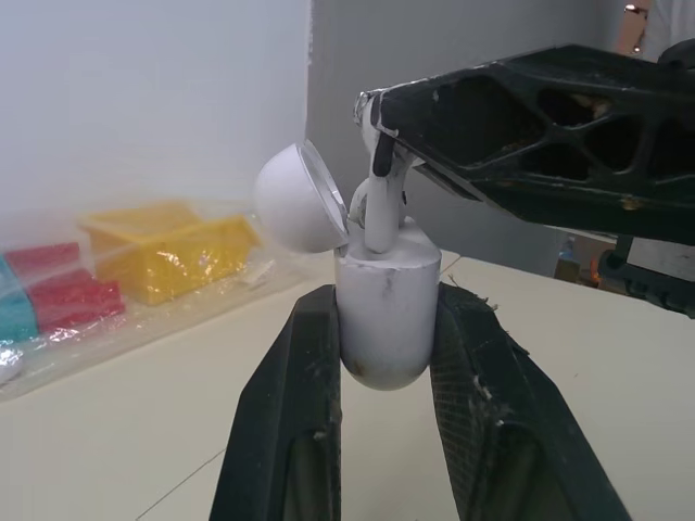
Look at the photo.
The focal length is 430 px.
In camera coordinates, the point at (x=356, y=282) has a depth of 3.0 inches.
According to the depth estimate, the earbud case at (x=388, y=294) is 3.0 inches from the camera.
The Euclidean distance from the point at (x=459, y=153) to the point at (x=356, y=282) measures 1.1 inches.
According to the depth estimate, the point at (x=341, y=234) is 3.0 inches from the camera.
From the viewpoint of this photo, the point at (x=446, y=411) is 2.9 inches away.
